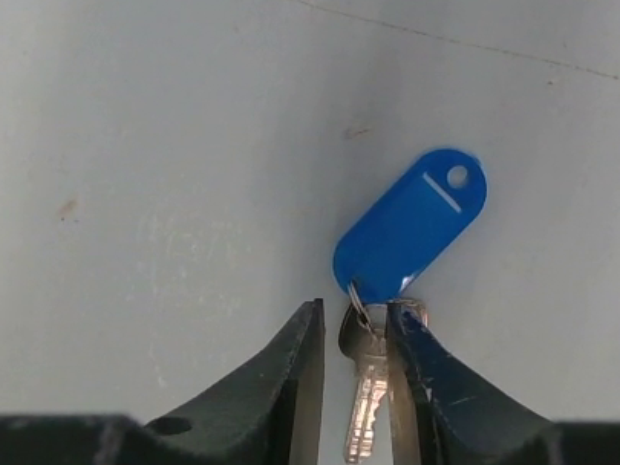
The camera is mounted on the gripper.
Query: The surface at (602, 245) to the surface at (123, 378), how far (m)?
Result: About 0.146 m.
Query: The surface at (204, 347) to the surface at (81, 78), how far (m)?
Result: About 0.081 m.
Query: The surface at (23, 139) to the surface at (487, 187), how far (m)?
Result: About 0.128 m.
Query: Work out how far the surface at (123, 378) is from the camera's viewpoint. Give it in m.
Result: Looks like 0.178 m.
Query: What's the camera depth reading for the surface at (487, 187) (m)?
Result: Estimated at 0.168 m.
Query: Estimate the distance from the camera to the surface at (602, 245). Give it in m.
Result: Approximately 0.171 m.
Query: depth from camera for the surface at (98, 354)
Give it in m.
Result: That's 0.177 m.
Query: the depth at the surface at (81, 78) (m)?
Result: Close to 0.165 m.
